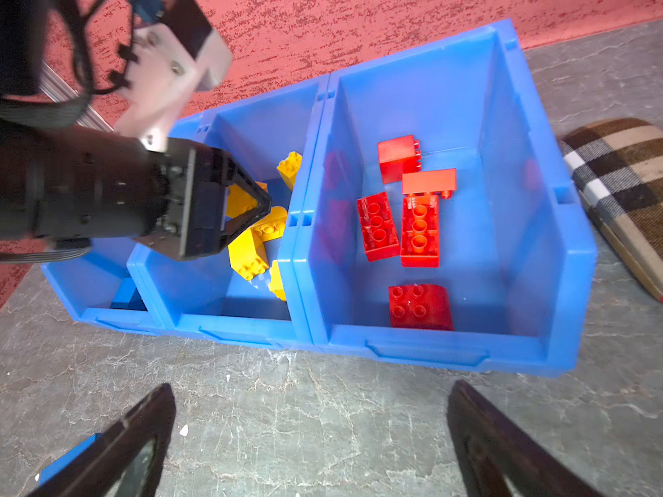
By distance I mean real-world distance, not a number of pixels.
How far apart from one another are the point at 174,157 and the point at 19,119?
0.064m

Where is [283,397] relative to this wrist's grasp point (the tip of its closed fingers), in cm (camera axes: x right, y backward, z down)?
(-3.5, -15.8, 7.8)

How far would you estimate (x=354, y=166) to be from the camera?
1.016ft

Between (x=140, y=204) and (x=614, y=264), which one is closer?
(x=140, y=204)

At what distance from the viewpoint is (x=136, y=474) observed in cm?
7.7

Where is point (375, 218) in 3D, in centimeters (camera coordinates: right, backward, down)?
(4.3, -28.7, -2.8)

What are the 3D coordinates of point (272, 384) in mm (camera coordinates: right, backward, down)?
(-57, -261, 119)

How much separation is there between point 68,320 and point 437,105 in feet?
1.854

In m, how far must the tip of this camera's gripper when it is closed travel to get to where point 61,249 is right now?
0.138

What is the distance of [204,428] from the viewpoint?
0.848 ft

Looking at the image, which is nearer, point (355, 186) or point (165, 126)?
point (165, 126)

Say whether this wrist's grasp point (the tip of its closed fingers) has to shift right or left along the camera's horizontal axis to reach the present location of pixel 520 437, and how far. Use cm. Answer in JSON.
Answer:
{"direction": "right", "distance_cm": 5.5}

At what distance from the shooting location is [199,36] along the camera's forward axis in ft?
0.532

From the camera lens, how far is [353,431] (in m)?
0.226

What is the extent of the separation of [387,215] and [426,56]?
0.446 ft

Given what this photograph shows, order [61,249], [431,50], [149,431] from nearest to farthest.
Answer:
[149,431]
[61,249]
[431,50]

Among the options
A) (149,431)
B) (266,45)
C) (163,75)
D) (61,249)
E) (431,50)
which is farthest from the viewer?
(266,45)

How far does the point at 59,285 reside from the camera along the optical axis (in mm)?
283

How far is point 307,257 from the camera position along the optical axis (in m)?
0.182

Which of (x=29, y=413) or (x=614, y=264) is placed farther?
(x=29, y=413)

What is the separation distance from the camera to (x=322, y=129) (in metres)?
0.241

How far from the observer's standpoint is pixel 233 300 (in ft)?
1.036

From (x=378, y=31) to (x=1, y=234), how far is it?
465 mm

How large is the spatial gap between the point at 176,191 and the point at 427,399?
225mm

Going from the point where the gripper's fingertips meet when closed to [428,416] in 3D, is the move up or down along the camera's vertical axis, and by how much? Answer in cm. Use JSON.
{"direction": "down", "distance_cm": 6.8}

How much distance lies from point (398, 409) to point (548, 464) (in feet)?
0.571

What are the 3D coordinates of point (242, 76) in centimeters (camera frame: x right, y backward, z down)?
(-16.5, -49.5, -29.8)
